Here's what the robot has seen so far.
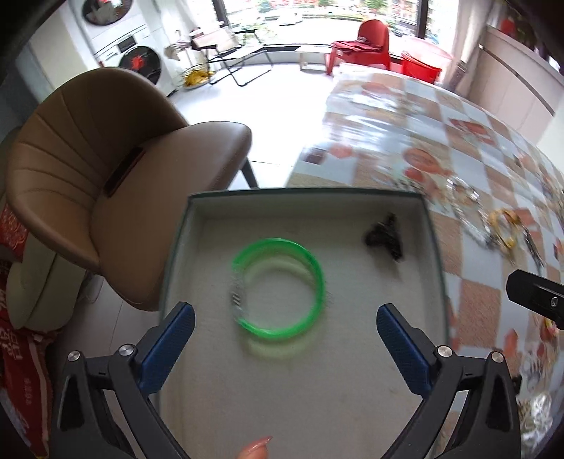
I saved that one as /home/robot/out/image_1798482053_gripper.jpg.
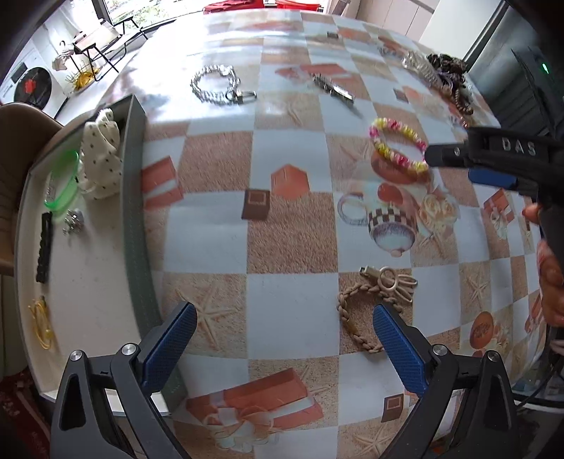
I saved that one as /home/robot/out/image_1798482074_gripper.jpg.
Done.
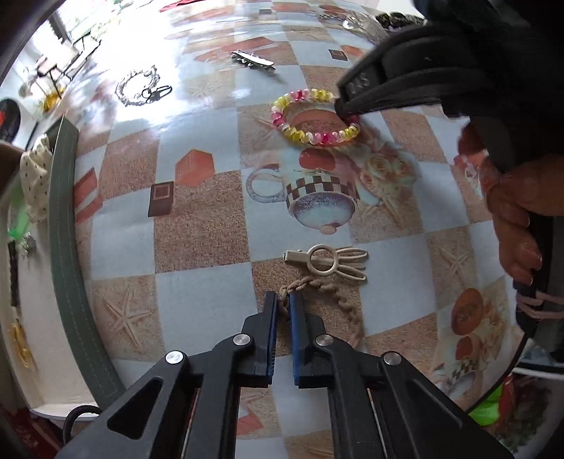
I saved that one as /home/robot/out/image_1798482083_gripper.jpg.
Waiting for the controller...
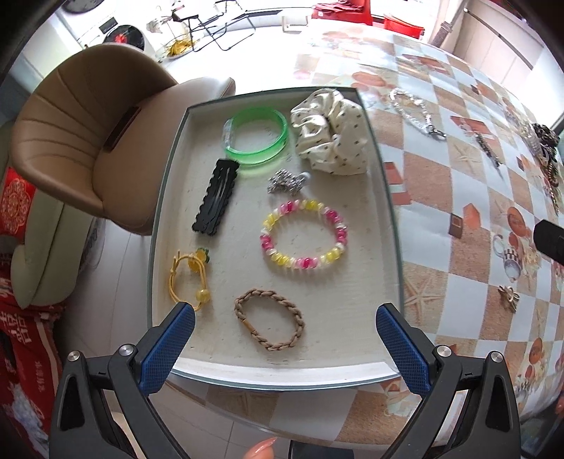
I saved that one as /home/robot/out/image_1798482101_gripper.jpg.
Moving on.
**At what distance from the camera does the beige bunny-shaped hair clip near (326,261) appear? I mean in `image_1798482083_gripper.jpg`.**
13.3 cm

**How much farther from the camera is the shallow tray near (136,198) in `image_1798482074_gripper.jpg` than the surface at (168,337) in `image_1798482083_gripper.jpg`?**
2.8 cm

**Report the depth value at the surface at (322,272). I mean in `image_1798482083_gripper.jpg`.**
13.1 cm

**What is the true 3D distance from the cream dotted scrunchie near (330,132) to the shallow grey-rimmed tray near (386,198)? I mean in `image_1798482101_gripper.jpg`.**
8.2 cm

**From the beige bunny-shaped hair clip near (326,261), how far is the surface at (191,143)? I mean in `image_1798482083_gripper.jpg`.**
13.3 cm

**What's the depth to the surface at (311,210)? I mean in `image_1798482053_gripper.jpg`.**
18.4 cm

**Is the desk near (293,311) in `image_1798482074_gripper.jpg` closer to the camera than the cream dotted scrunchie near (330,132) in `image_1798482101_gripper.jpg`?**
Yes

